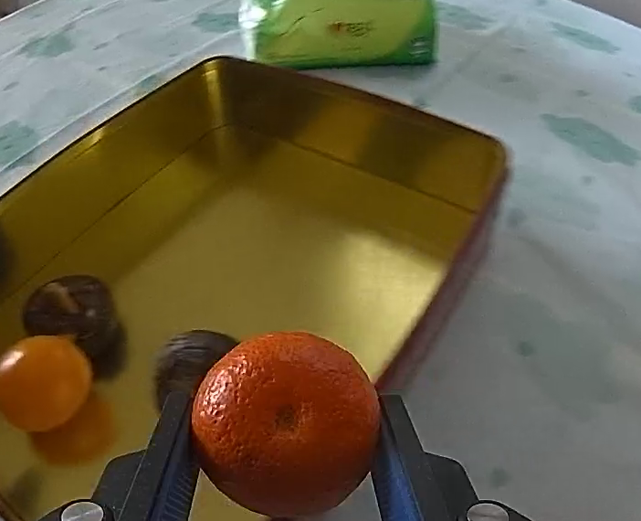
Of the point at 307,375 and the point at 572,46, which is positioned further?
the point at 572,46

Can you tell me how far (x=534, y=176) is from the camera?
0.30 metres

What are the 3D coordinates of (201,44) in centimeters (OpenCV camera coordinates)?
(-9.4, -17.5, 42.3)

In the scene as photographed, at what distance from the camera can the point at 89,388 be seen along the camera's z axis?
0.19 metres

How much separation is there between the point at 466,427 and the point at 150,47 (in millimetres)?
380

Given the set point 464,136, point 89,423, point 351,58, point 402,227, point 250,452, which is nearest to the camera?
point 250,452

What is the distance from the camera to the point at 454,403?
0.680 ft

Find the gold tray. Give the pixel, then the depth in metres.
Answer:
(371, 154), 0.291 metres

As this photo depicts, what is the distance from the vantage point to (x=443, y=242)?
0.27 metres

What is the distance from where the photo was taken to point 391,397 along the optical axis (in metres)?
0.12

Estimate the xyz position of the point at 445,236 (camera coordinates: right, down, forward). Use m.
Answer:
(0.060, -0.012, 0.267)

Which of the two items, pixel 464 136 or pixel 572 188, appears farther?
pixel 572 188

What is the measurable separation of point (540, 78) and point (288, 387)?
0.37 m

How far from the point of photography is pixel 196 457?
107 mm

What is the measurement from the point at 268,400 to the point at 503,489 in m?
0.12

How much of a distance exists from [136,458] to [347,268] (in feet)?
0.56

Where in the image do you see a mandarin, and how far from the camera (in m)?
[284,421], 0.102 m

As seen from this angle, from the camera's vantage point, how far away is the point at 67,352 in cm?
18.6

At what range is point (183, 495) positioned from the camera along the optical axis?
0.10m
